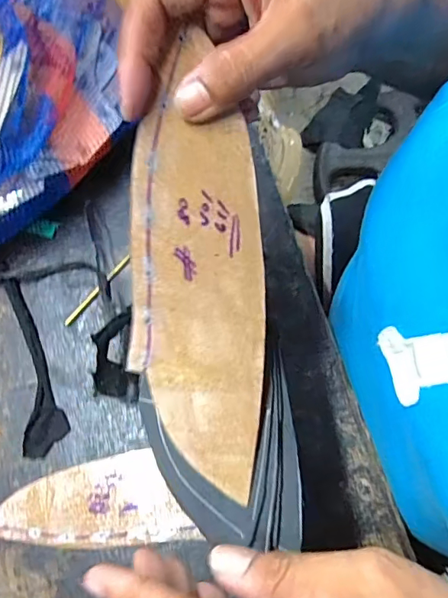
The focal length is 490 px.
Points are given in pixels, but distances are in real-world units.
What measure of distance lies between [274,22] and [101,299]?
22.6 centimetres

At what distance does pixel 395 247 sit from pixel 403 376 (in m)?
0.069

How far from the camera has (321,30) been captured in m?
0.215

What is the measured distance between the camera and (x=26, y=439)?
34.2 cm

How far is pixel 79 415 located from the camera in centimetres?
35.1

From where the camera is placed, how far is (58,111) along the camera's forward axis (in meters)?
0.360

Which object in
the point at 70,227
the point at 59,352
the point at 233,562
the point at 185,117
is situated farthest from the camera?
the point at 70,227

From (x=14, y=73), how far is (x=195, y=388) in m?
0.237

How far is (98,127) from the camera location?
37.8 centimetres

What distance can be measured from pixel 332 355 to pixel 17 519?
0.251 m

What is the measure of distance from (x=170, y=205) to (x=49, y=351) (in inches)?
7.28

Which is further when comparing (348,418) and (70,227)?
(70,227)

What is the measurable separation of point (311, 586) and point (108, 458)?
0.700ft

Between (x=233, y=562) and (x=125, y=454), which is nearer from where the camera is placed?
(x=233, y=562)

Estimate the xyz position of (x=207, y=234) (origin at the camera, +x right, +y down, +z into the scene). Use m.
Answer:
(-0.008, -0.030, 0.242)

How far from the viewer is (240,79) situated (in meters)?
0.218

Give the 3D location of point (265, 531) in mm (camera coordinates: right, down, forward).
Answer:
(19, 109, 216)

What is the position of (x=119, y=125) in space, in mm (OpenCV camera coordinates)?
(-76, -125, 381)

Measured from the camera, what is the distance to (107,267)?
38.8cm

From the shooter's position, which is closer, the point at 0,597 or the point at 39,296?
the point at 0,597

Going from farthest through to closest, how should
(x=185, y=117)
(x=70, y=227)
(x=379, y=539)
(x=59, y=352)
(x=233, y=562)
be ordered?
(x=70, y=227) > (x=59, y=352) > (x=379, y=539) > (x=185, y=117) > (x=233, y=562)

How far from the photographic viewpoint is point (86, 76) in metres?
0.383

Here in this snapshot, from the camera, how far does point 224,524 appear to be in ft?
0.722
